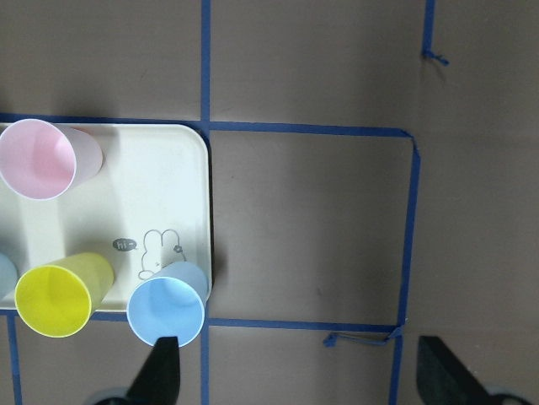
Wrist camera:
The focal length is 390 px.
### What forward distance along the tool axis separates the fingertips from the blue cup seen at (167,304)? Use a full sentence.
Measured along the approach axis, the fingertips are short of the blue cup seen at (167,304) by 28.3 centimeters.

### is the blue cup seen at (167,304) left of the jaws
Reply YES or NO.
YES.

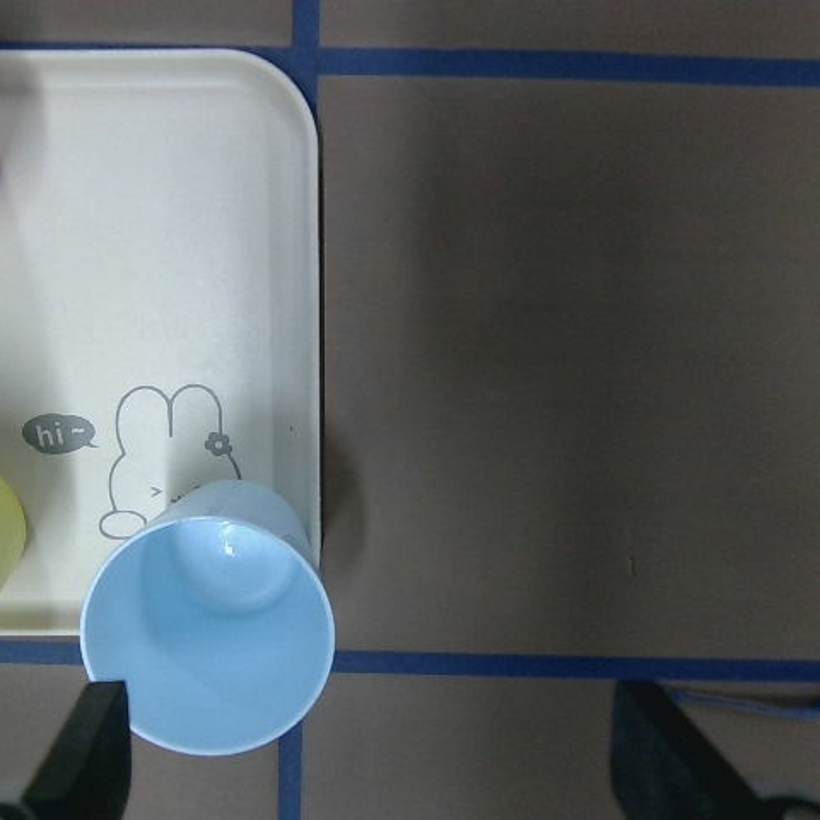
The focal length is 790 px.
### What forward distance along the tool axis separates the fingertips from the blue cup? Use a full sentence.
Measured along the approach axis, the fingertips are short of the blue cup by 14.4 centimeters.

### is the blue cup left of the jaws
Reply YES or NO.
YES.

